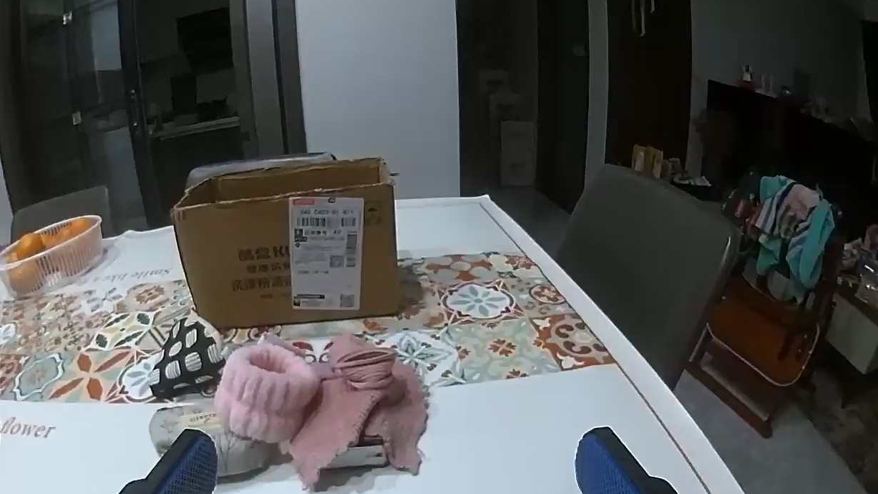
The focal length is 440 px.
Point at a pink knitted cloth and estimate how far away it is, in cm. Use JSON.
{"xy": [267, 386], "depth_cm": 28.9}
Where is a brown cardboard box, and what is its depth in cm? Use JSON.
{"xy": [231, 221], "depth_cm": 42.1}
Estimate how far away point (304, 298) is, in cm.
47.3
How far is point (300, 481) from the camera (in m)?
0.298
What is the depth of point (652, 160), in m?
2.125
